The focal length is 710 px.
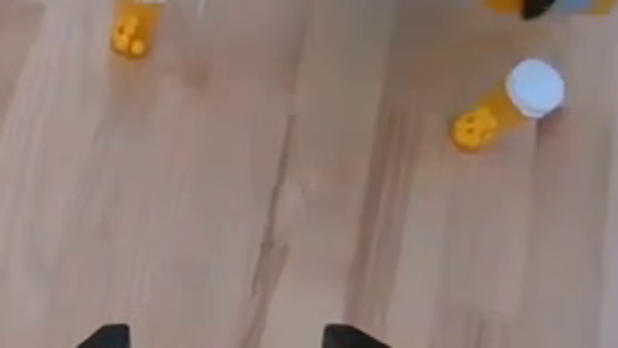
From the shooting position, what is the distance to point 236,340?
1.100 ft

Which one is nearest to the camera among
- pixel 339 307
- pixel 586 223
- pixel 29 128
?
pixel 29 128

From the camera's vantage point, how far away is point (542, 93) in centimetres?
36.6

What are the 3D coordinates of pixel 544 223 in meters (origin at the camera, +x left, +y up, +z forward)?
(-0.124, -0.028, 0.417)

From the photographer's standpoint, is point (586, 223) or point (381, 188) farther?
point (586, 223)

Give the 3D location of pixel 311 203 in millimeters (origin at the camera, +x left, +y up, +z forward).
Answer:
(0, -16, 373)

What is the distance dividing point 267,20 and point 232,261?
0.453ft

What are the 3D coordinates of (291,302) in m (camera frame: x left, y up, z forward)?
(0.009, -0.063, 0.351)

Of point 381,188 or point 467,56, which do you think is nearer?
point 381,188

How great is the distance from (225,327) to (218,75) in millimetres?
133

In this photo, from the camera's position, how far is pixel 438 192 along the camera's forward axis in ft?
1.316

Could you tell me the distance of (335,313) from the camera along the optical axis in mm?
357

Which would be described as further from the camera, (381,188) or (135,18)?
(381,188)

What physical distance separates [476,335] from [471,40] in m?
0.171

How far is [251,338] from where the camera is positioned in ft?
1.110

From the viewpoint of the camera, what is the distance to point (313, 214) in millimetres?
372

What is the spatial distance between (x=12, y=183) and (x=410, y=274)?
8.08 inches

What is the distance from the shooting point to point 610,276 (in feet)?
1.377

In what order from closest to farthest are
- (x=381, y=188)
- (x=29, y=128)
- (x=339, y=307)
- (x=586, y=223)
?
(x=29, y=128)
(x=339, y=307)
(x=381, y=188)
(x=586, y=223)

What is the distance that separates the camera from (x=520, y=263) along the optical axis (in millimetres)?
403

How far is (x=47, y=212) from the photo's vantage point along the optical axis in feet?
1.064

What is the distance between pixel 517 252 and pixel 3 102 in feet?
0.917

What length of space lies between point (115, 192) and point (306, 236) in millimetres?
99
